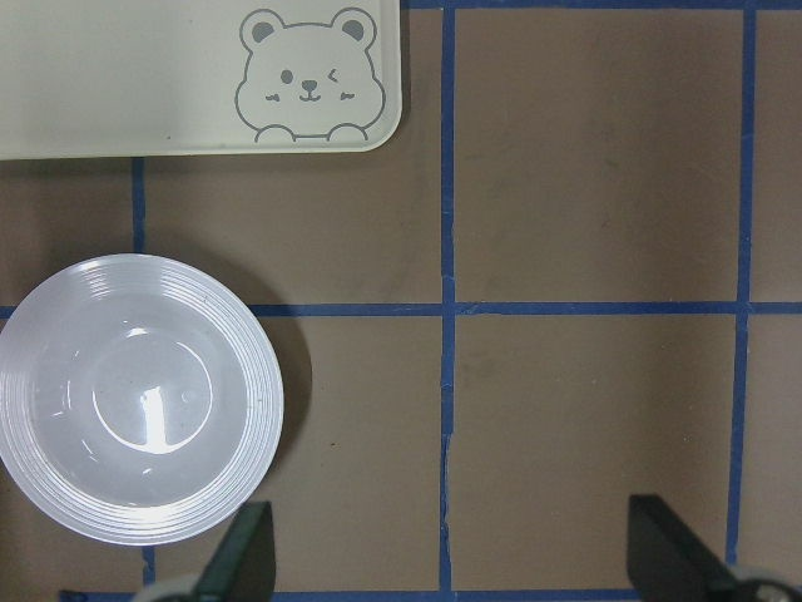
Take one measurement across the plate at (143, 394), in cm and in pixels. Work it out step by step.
True size ≈ 22.6 cm
Edges: (141, 255), (141, 544)
Size in pixels = 544 − 255 = 289 px
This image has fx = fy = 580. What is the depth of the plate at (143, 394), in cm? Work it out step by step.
Depth = focal length × true size ÷ size in pixels = 580 × 22.6 ÷ 289 = 45.4 cm
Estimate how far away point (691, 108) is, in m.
0.46
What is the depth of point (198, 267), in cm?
46.8
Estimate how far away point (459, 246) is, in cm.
46.8
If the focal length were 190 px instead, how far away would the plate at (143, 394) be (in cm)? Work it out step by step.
Depth = focal length × true size ÷ size in pixels = 190 × 22.6 ÷ 289 = 14.9 cm
